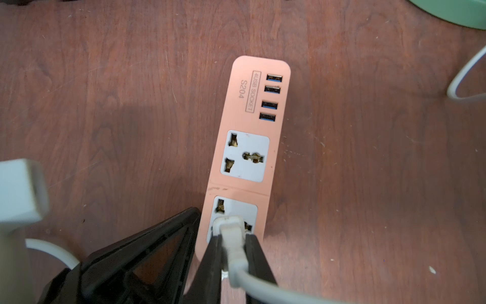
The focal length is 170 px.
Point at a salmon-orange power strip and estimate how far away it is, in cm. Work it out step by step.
Pixel: (249, 110)
Endpoints: (213, 155), (274, 166)
Span in pixels = √((274 - 213)² + (166 - 155)²) = 62 px
Real span ≈ 4.5 cm
Distance = focal length · real span / span in pixels = 170 · 4.5 / 62 = 12.3 cm
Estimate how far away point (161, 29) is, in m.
0.202
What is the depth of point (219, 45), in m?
0.192
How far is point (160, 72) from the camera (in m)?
0.194
